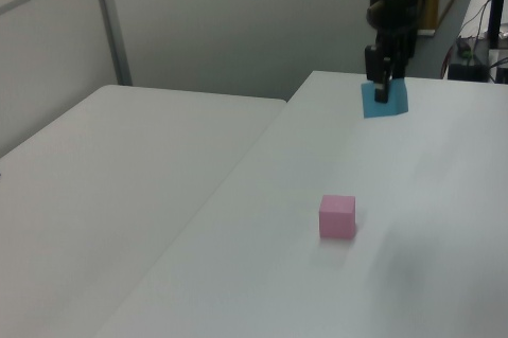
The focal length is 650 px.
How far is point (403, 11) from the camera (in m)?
0.990
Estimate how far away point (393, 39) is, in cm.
103.4
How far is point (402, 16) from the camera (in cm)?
99.5
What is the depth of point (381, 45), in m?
1.019
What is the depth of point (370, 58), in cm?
102.0
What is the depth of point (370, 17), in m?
1.023
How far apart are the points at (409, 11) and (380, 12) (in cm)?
4.5
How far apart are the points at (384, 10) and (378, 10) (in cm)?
1.1
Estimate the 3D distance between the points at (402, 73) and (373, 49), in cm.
11.7
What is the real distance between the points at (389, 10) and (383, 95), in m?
0.142
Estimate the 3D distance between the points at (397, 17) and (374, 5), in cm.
3.9
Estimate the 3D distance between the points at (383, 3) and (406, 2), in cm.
3.7
